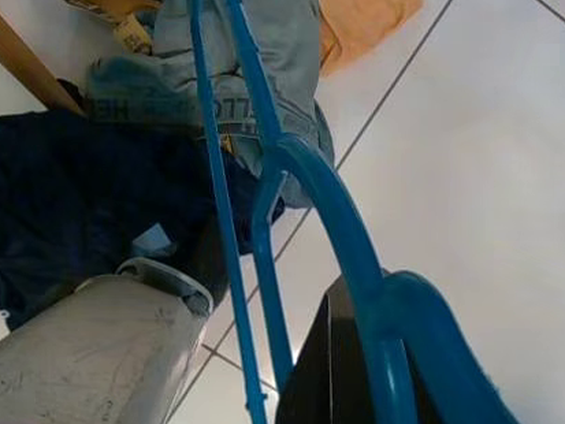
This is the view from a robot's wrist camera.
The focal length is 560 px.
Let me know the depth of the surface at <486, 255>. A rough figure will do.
27 inches
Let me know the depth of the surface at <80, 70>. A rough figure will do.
25 inches
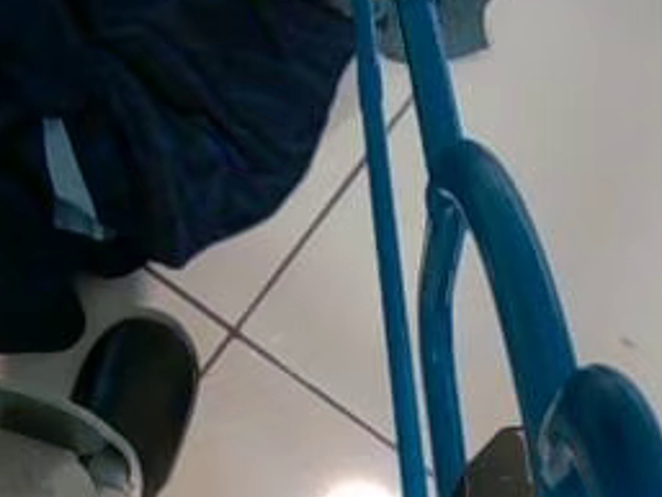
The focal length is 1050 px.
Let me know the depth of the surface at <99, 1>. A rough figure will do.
23 inches
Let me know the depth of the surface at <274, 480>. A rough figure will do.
26 inches
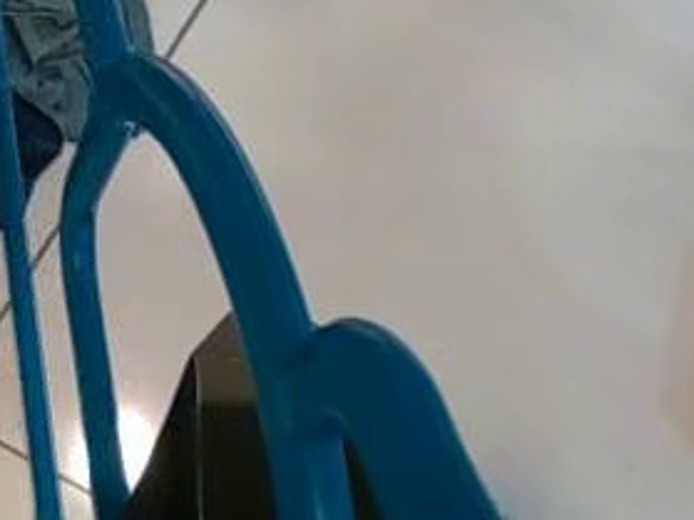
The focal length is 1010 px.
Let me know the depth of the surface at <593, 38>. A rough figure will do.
29 inches
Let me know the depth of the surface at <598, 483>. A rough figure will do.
31 inches
